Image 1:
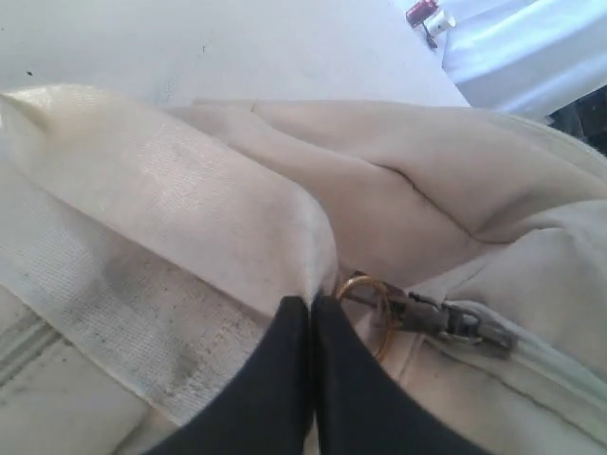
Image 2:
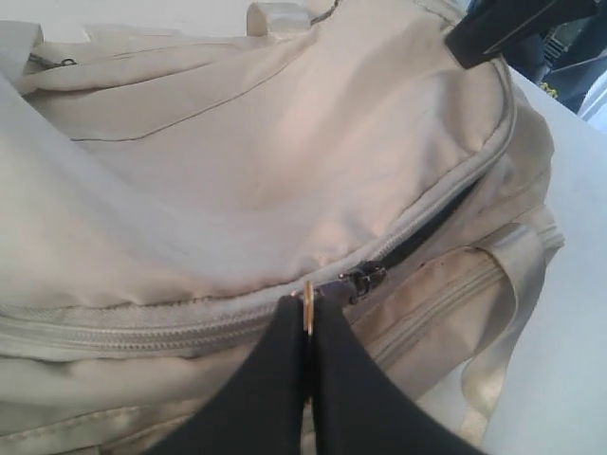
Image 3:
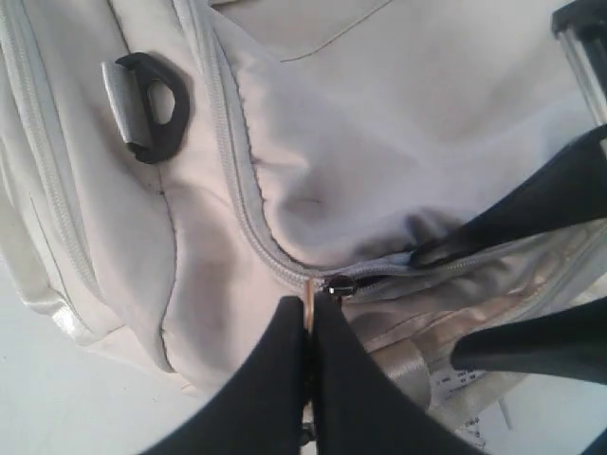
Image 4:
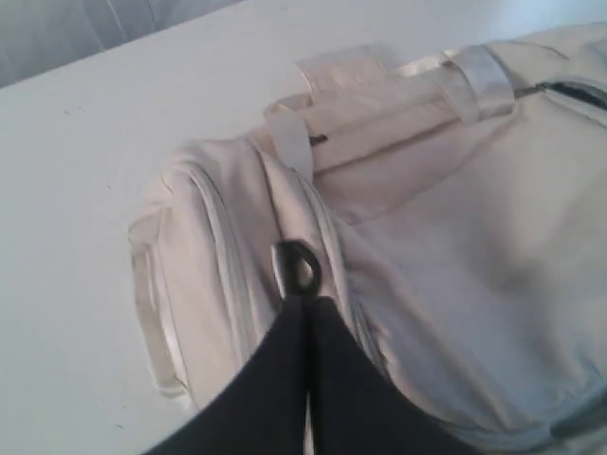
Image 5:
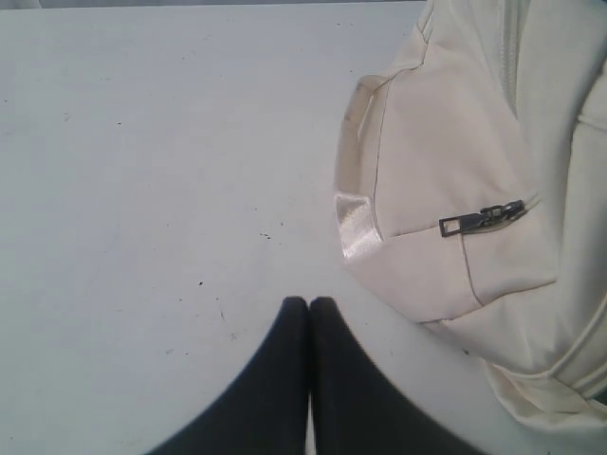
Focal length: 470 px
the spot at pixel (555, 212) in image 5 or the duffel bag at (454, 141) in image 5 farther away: The duffel bag at (454, 141) in image 5
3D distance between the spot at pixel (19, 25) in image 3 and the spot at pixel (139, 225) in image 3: 0.102 m
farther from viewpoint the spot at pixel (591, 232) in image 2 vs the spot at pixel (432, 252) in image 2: The spot at pixel (591, 232) in image 2
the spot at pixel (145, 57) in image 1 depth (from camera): 0.294 m
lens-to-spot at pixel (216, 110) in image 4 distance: 0.590 m
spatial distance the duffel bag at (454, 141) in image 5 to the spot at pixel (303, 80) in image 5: 0.249 m
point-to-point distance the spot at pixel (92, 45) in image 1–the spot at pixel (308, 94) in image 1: 0.163 m
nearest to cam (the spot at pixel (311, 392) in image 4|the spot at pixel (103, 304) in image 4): The spot at pixel (311, 392) in image 4
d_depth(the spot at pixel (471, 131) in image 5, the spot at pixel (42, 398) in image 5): 0.043 m
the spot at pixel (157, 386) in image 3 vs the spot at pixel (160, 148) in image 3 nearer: The spot at pixel (160, 148) in image 3
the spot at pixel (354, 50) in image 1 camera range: 0.448 m
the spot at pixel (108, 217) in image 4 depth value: 0.523 m
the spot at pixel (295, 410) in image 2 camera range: 0.071 m
